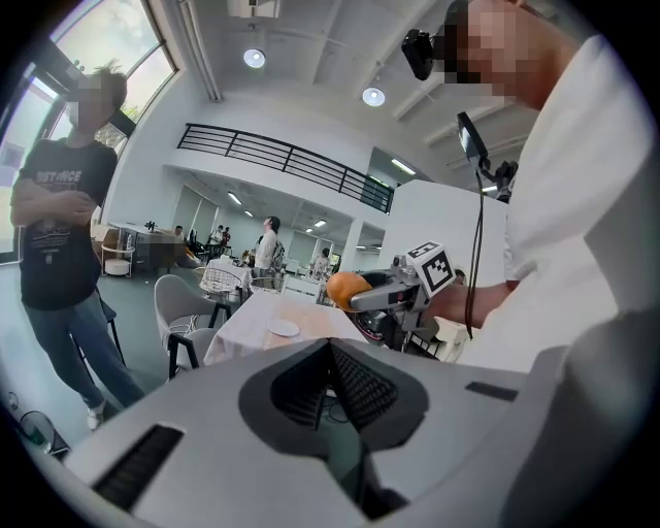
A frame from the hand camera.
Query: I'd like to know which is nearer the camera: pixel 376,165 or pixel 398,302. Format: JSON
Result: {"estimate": "pixel 398,302"}
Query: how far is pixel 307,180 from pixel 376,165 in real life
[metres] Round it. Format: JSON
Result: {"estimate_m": 3.4}
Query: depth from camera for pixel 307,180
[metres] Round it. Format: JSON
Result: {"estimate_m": 3.5}
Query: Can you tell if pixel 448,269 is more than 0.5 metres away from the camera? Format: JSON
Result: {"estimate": false}
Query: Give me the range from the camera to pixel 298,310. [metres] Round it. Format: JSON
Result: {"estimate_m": 1.0}
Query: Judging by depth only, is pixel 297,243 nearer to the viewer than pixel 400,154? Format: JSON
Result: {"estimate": false}
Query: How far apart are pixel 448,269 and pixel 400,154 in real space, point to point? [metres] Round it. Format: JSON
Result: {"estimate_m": 5.9}
